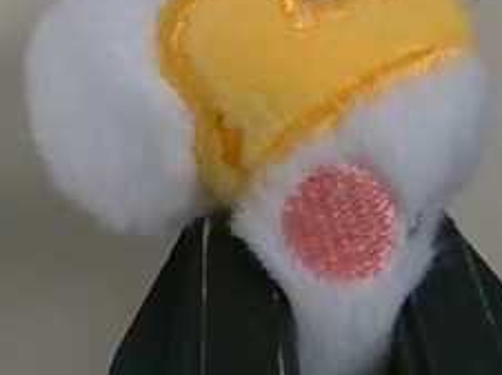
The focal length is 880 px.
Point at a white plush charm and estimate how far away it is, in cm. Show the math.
Pixel: (258, 45)
Edges: (27, 79), (440, 210)
Size in the image = √((440 - 27)² + (210 - 79)²) = 433 px
True size ≈ 4.2 cm
Distance = focal length · true size / size in the image = 880 · 4.2 / 433 = 8.5 cm
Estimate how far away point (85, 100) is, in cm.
8.3
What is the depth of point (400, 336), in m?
0.070
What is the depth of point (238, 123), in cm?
7.6
